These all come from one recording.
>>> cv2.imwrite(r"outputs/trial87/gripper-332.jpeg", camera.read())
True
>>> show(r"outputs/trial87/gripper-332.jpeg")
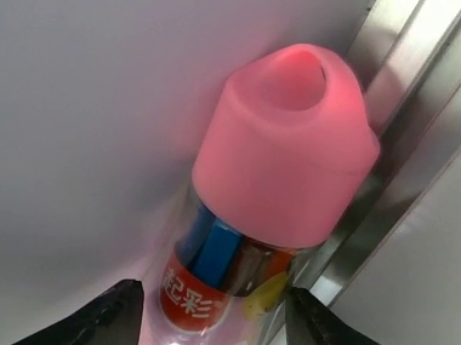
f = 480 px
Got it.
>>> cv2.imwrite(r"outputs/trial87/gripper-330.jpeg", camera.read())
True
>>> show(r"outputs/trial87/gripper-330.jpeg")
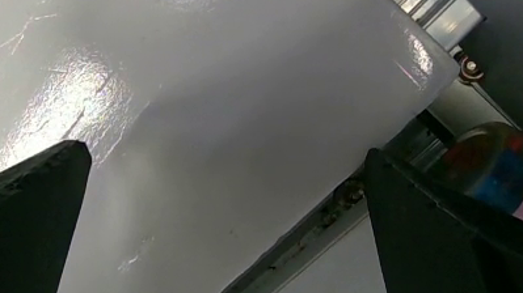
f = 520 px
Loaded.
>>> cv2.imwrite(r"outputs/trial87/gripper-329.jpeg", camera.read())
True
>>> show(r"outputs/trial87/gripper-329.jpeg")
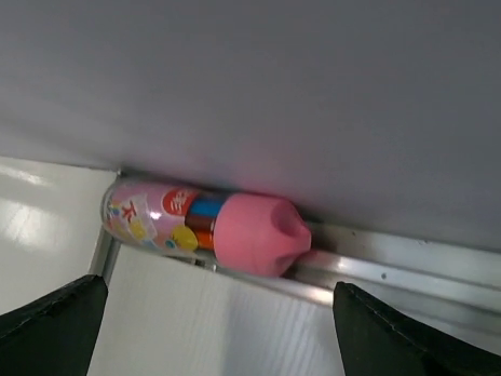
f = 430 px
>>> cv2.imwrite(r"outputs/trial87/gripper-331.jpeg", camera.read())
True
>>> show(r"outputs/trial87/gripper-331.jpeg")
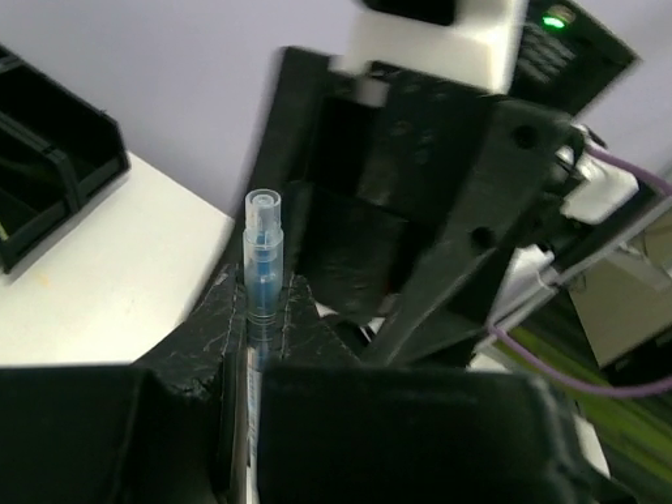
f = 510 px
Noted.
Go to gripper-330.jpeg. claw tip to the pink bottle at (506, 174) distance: 7.5 cm
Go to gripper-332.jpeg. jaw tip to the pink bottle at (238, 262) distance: 2.7 cm
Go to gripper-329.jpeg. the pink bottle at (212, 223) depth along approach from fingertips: 6.7 cm
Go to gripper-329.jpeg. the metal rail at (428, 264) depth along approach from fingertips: 3.5 cm
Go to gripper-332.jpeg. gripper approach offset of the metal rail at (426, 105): 1.4 cm
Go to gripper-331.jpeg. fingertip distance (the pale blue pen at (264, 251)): 3.5 cm
